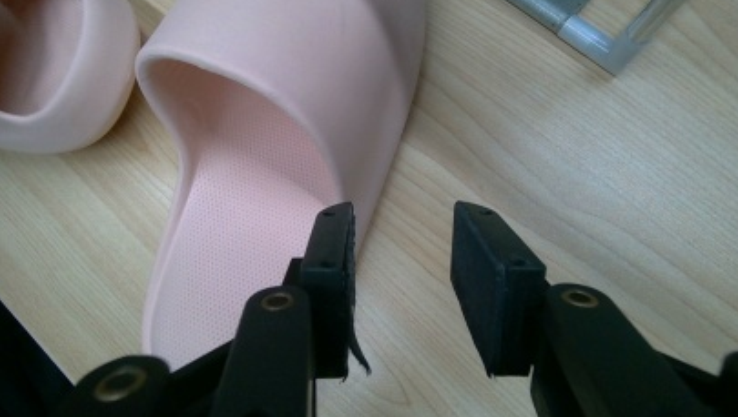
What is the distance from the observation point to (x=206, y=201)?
0.183 meters

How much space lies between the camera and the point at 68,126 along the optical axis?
206 millimetres

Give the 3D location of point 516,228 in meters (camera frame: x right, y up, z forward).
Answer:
(0.071, -0.010, 0.190)

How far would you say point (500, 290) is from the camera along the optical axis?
7.4 centimetres

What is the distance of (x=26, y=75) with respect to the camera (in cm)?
24.2

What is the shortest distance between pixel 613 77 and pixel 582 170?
0.049 metres

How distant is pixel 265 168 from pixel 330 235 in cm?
10.7

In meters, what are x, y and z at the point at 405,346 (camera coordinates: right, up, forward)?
(0.018, -0.067, 0.192)

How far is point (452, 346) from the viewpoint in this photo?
0.618ft

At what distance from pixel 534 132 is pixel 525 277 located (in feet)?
0.462

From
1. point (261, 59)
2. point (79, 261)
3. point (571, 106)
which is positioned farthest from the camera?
point (79, 261)

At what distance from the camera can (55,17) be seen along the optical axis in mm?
243

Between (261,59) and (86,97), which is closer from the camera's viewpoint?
(261,59)

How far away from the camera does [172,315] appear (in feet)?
0.590

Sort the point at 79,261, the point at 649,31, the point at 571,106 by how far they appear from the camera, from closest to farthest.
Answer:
the point at 649,31 < the point at 571,106 < the point at 79,261

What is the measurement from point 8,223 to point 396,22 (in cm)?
24.9

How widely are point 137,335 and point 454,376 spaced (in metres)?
0.167

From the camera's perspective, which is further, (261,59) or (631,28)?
(631,28)

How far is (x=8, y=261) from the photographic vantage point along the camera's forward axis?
0.230m

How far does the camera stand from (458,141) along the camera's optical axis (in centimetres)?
19.9

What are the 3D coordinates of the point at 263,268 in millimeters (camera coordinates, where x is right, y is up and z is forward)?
(-47, -27, 175)

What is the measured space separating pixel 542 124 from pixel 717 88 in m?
0.080
